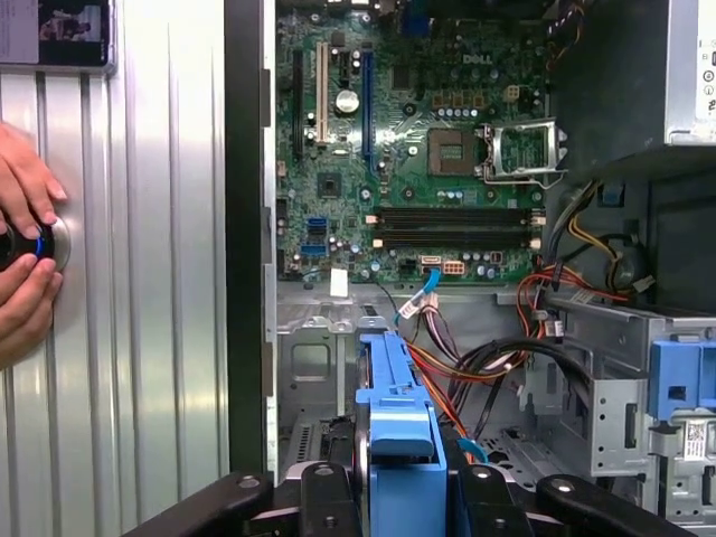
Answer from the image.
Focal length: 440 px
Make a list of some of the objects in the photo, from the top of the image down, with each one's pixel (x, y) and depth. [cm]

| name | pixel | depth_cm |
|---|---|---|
| smartphone | [65, 36] | 38.5 |
| green computer motherboard | [379, 151] | 40.0 |

